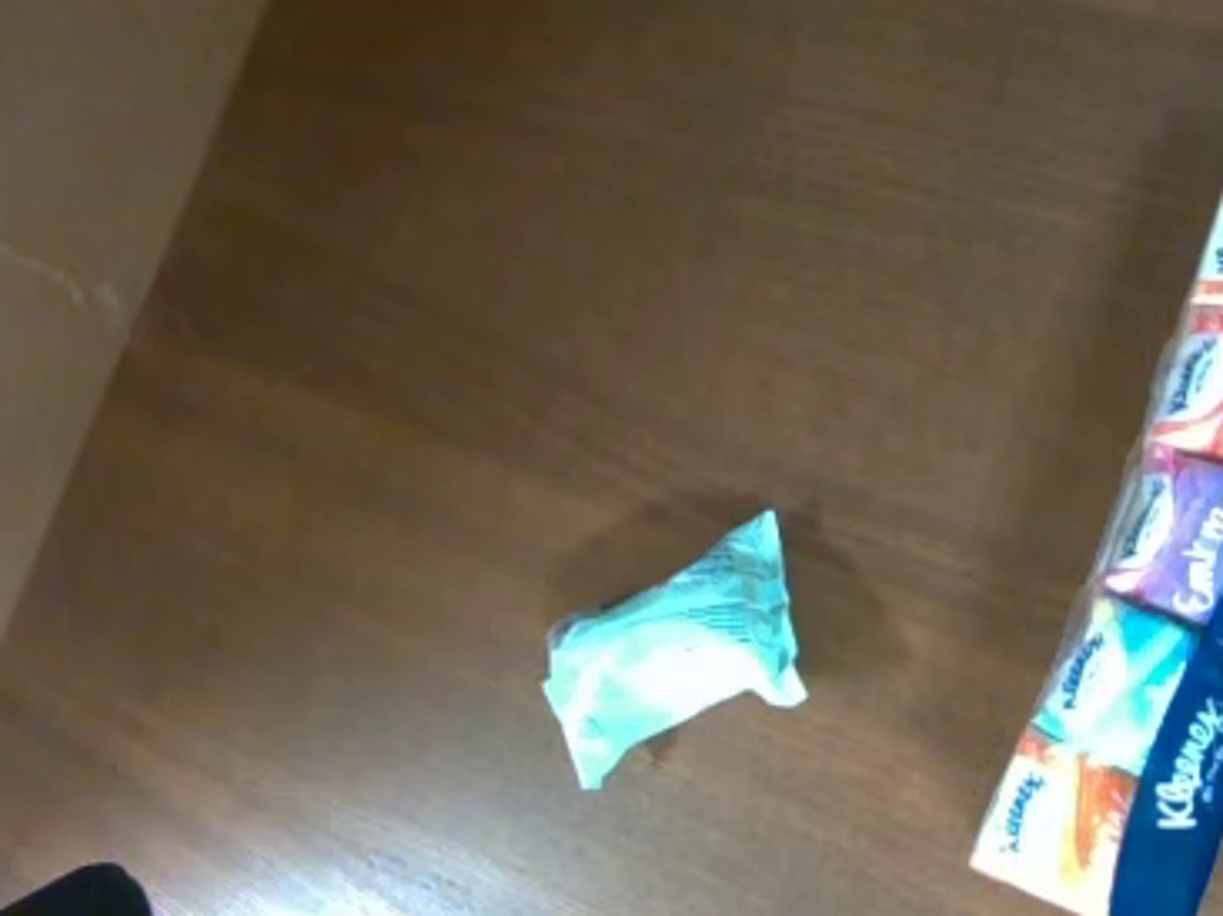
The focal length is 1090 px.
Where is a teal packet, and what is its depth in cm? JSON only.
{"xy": [686, 643], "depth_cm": 43.1}
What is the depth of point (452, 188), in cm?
55.4
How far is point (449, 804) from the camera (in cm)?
49.7
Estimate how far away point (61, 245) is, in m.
0.554
